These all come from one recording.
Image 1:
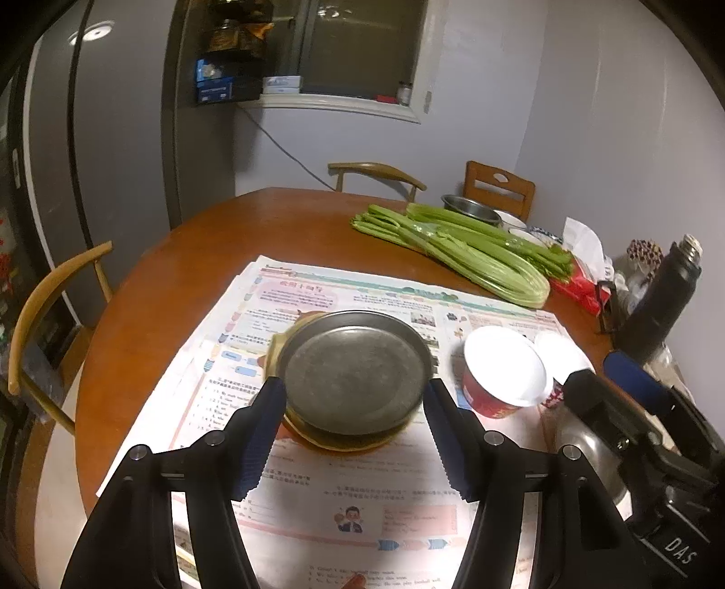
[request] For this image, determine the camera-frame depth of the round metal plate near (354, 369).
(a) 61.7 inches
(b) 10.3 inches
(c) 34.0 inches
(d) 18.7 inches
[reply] (b)
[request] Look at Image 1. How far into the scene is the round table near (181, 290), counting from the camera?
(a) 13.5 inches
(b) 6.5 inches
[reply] (a)
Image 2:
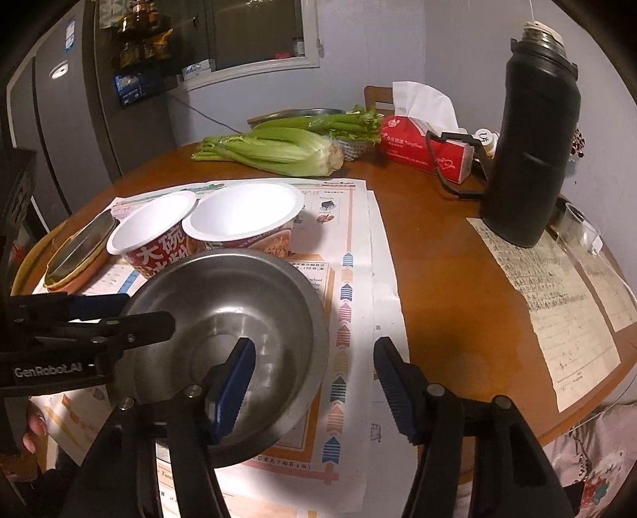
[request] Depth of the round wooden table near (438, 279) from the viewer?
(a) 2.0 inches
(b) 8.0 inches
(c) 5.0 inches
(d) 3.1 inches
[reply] (b)
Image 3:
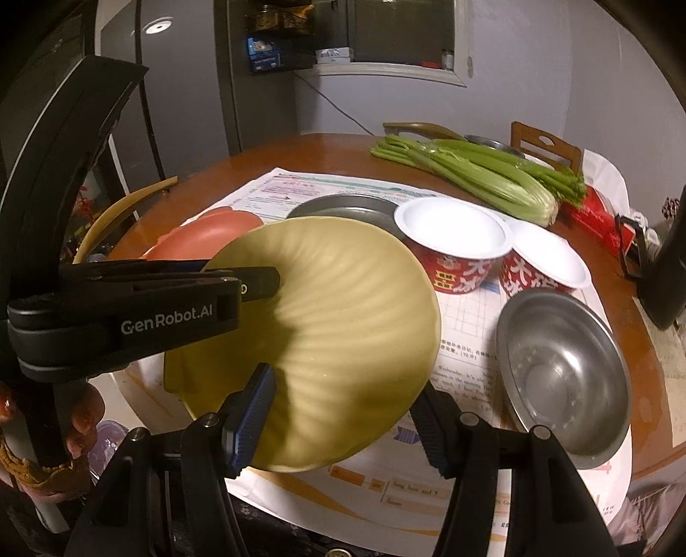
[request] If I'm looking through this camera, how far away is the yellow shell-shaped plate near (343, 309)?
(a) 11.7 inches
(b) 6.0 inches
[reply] (b)
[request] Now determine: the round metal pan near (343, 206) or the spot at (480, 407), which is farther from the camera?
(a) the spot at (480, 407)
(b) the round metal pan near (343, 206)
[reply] (b)
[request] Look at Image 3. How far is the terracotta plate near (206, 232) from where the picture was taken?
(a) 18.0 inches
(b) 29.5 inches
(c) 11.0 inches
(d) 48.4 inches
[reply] (c)
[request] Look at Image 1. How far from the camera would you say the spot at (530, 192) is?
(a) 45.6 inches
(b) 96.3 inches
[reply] (a)
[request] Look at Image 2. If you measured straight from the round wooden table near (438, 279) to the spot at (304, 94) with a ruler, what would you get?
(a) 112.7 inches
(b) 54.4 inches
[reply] (b)
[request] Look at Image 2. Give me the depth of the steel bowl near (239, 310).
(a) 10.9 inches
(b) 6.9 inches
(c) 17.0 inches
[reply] (b)
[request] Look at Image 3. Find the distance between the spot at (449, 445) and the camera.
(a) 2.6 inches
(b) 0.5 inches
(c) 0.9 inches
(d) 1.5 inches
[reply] (a)
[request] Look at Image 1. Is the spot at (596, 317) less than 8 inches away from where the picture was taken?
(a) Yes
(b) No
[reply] (b)
